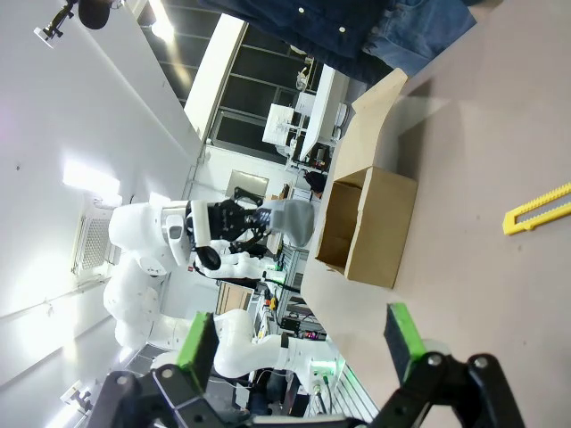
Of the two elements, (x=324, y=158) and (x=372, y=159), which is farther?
(x=324, y=158)

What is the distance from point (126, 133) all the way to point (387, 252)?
3253mm

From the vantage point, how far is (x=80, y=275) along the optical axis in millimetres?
2639

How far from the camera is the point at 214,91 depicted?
5830 mm

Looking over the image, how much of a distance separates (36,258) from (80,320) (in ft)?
3.538

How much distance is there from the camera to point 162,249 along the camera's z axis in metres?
0.602

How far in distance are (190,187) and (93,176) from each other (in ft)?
10.329

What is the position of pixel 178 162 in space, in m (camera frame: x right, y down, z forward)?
(-1.772, -0.976, 5.097)

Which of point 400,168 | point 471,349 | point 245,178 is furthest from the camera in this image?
point 245,178

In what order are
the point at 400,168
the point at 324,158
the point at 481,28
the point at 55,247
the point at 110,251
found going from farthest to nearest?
the point at 324,158 > the point at 110,251 > the point at 55,247 > the point at 400,168 > the point at 481,28

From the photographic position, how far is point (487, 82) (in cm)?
33.7

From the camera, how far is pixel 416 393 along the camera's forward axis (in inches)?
3.14

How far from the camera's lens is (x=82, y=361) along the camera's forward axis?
282.9 cm

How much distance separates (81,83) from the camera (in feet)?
6.473

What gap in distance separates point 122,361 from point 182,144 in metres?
3.522

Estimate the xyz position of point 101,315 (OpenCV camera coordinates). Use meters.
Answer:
(-2.119, 1.077, 3.183)

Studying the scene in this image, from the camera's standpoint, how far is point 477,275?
304mm

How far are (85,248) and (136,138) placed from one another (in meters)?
1.371

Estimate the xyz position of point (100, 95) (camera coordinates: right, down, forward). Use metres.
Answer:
(-1.578, -1.071, 2.288)

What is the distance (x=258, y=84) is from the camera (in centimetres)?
606.5

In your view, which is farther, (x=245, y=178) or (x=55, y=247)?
(x=245, y=178)

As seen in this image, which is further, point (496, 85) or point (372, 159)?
point (372, 159)

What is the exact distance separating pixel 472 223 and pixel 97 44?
2.699 metres
